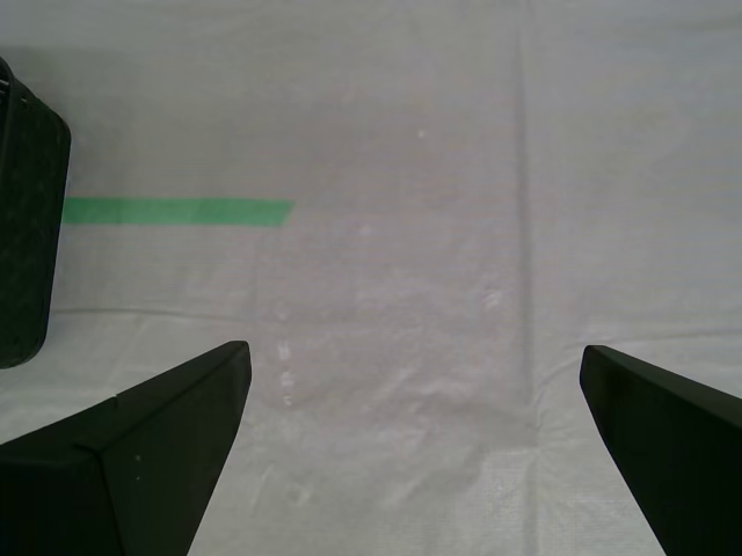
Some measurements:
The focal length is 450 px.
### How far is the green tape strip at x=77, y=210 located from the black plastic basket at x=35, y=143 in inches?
1.9

